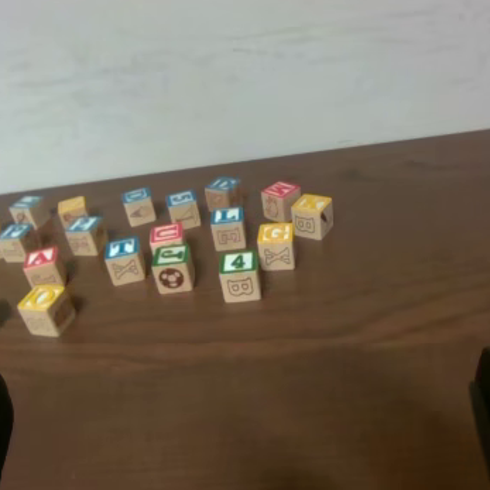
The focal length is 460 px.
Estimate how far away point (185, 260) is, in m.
0.387
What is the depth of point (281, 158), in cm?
60.9
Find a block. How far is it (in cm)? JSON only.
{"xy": [240, 285], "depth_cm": 37.0}
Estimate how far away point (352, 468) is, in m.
0.246
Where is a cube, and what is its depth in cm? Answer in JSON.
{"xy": [45, 305], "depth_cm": 36.3}
